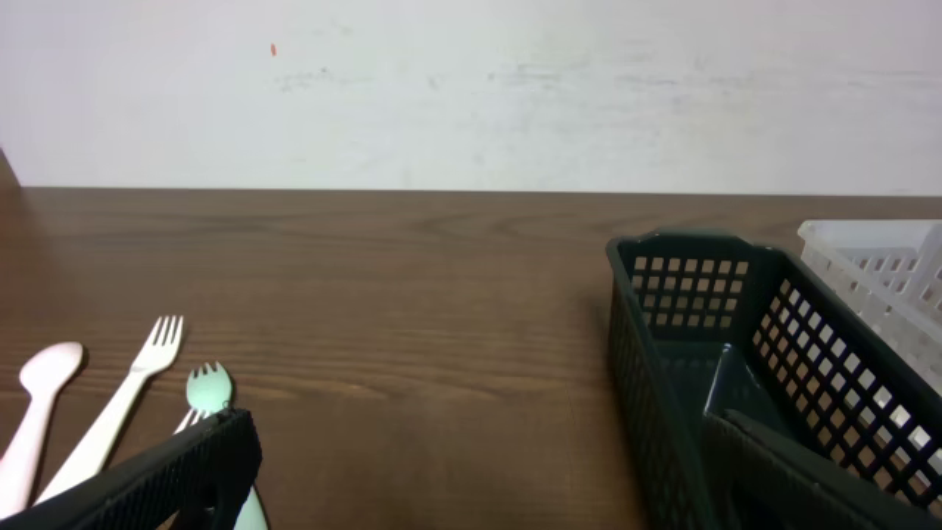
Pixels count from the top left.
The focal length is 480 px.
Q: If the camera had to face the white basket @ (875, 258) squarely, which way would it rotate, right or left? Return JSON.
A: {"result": "right"}
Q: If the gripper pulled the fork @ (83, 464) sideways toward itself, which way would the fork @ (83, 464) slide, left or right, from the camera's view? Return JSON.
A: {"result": "right"}
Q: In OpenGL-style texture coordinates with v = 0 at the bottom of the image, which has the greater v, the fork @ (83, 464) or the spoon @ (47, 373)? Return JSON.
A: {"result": "the spoon"}
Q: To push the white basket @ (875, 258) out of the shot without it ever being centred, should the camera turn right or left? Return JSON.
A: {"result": "left"}
